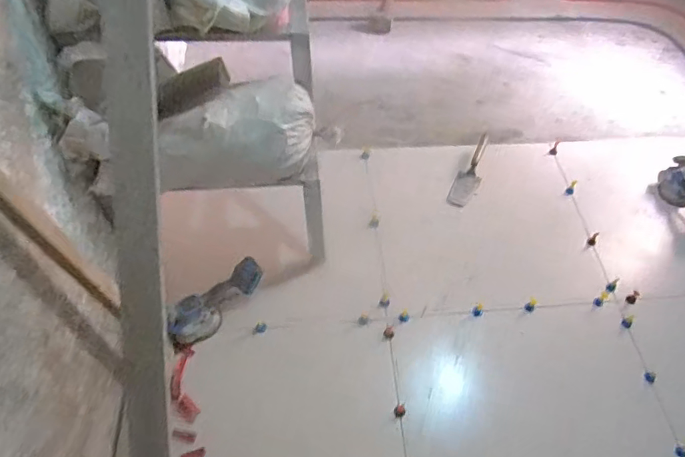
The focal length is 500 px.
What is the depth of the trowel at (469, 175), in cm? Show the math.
Opposite edges: (487, 133), (451, 205)
Actual size parallel to the image plane ~ 30.6 cm
Apparent size = sqrt((487 - 451)**2 + (205 - 133)**2) = 80 px
Depth = focal length * actual size / apparent size = 500 * 30.6 / 80 = 191.2 cm
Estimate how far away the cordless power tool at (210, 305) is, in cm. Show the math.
Opposite edges: (167, 334), (262, 272)
Actual size parallel to the image plane ~ 33.8 cm
Apparent size = sqrt((262 - 167)**2 + (334 - 272)**2) = 113 px
Depth = focal length * actual size / apparent size = 500 * 33.8 / 113 = 149.6 cm
